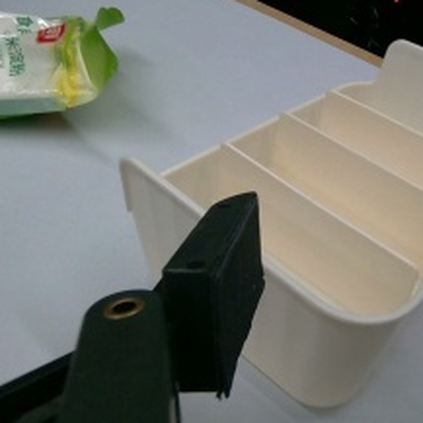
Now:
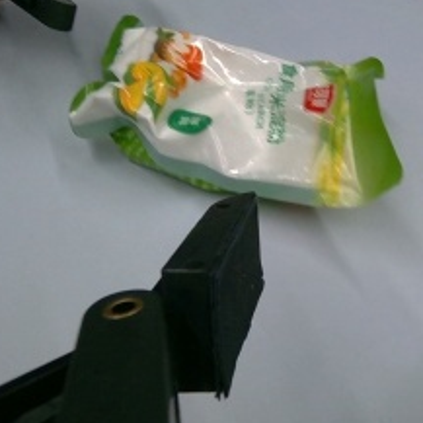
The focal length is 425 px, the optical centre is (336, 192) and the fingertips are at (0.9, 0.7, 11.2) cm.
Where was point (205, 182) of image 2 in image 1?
out of view
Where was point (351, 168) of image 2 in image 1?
[85, 75]
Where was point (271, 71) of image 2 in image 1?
[8, 24]
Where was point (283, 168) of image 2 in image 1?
[23, 87]
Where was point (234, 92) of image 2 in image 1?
out of view
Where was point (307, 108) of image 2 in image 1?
[40, 41]
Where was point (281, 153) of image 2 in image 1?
[22, 79]
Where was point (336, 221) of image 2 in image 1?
[90, 127]
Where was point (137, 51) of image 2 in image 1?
out of view
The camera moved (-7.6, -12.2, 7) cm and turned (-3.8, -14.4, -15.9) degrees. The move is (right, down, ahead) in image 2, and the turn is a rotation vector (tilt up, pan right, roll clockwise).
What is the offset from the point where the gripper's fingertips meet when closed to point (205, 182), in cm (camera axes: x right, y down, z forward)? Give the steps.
Match in image 1: out of view, so can't triangulate
Depth ≈ 25.4 cm
Right of the camera = (x - centre x) × depth / focal length = (205 - 336) × 25.4 / 425 = -7.8 cm
Down from the camera = (y - centre y) × depth / focal length = (182 - 192) × 25.4 / 425 = -0.6 cm
From the fingertips = (right, down, depth) - fingertips = (-7.8, -0.6, 25.4) - (0.9, 0.7, 11.2) = (-8.7, -1.3, 14.2) cm
Between the fingers? no
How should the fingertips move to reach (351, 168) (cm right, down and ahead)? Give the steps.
Match in image 1: (85, 75)
Lens distortion: small
Corrected for the turn = (85, 75) rotated by (3.8, 14.4, 15.9) degrees = (248, 11)
Parallax in y = 11 - 168 = -157 px
Pixels from centre = 11 - 192 = -181 px
Depth = (focal length × move down - pixels from centre × move ahead) / parallax = (425 × (-12.2) - (-181) × 7) / (-157) = (-5185 - (-1267)) / (-157) = -3918 / (-157) = 25.0 cm
Right of the camera = (x - centre x) × depth / focal length = (351 - 336) × 25.0 / 425 = 0.9 cm
Down from the camera = (y - centre y) × depth / focal length = (168 - 192) × 25.0 / 425 = -1.4 cm
From the fingertips = (right, down, depth) - fingertips = (0.9, -1.4, 25.0) - (0.9, 0.7, 11.2) = (0.0, -2.1, 13.8) cm
Between the fingers? no
